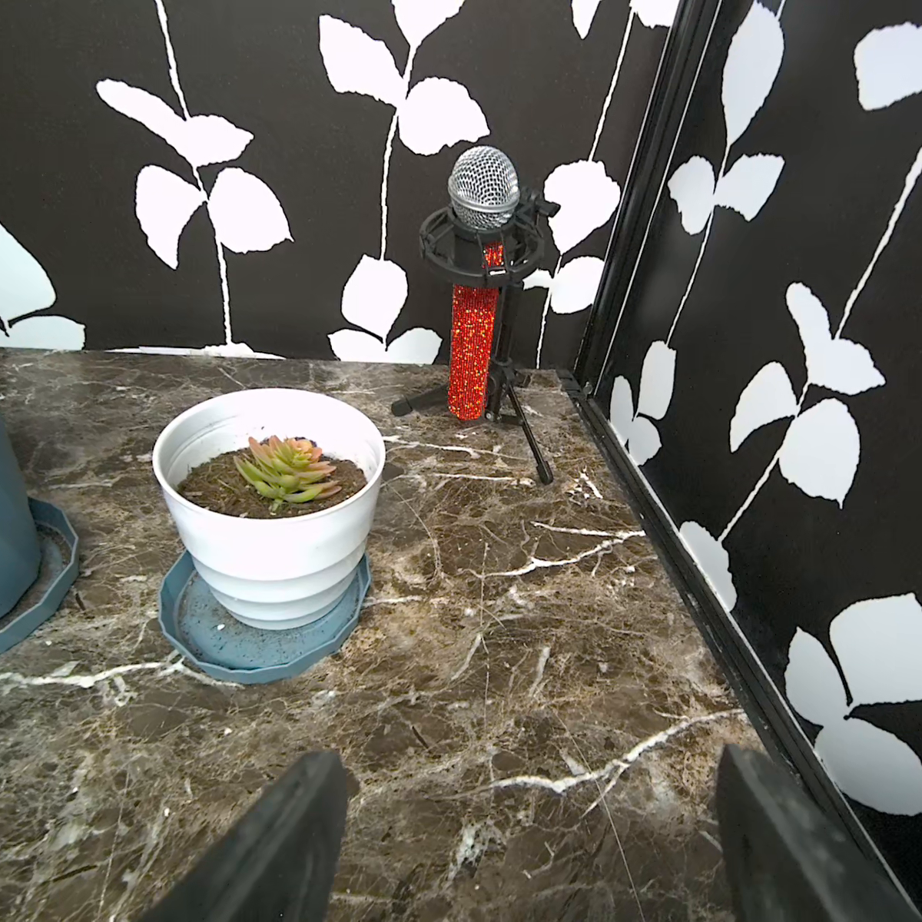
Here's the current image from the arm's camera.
Looking at the blue saucer seen at (241, 655) and the white pot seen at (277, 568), the one closer to the robot's fingers is the white pot.
